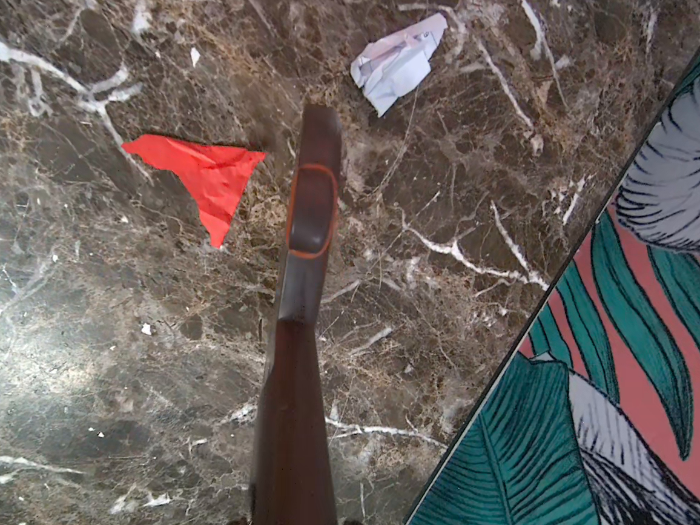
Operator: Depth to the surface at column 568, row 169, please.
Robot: 15.5 inches
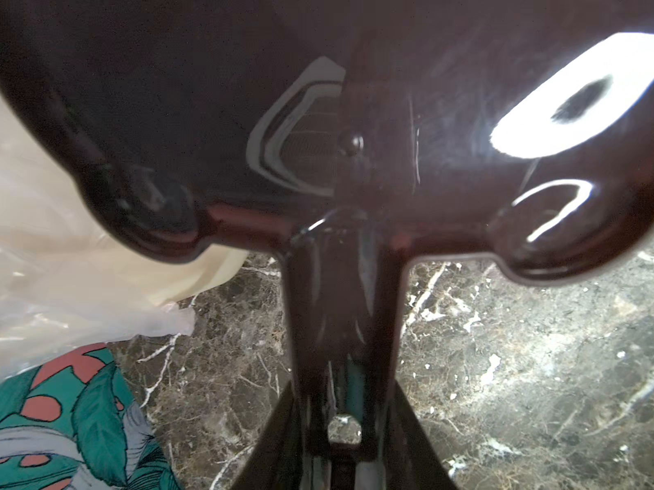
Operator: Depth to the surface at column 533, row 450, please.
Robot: 9.5 inches
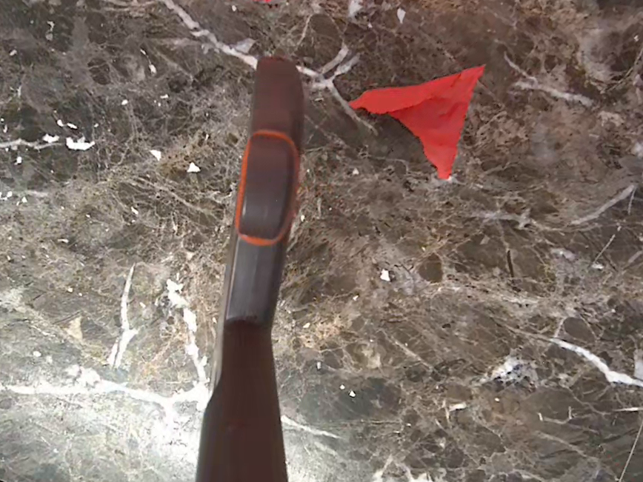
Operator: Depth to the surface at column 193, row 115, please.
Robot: 13.8 inches
